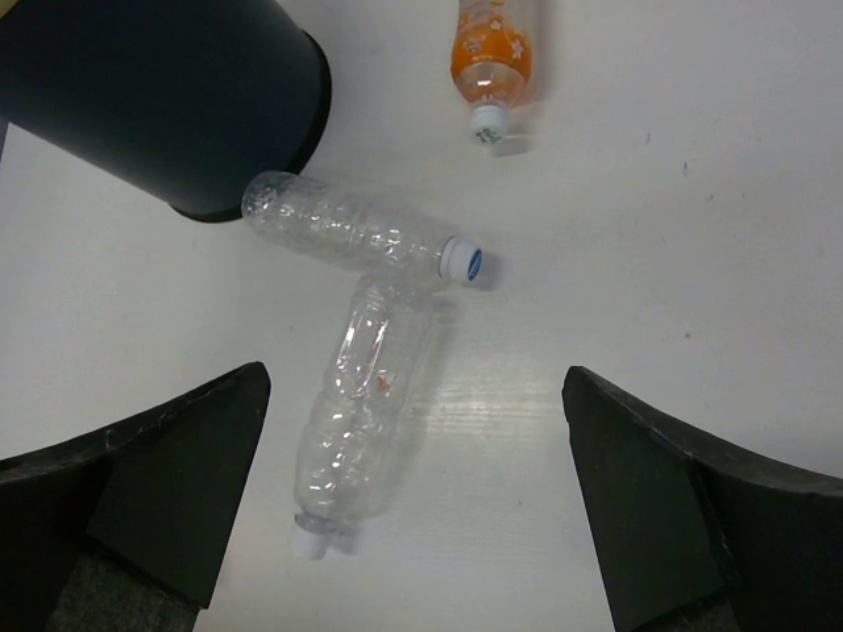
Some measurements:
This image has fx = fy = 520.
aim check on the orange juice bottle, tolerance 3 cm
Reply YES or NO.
NO
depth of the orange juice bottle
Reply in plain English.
The orange juice bottle lies at roughly 37.9 cm from the camera.
